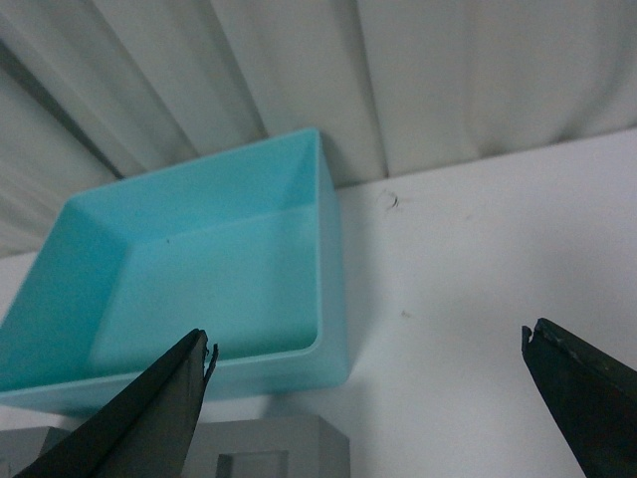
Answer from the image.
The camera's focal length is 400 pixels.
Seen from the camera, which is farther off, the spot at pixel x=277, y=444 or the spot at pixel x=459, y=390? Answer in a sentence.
Of the spot at pixel x=277, y=444 and the spot at pixel x=459, y=390, the one sitting further away is the spot at pixel x=459, y=390.
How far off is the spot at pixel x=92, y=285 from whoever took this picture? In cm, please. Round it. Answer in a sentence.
Measured from the camera, the spot at pixel x=92, y=285 is 47 cm away.
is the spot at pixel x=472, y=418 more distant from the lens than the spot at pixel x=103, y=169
Nope.
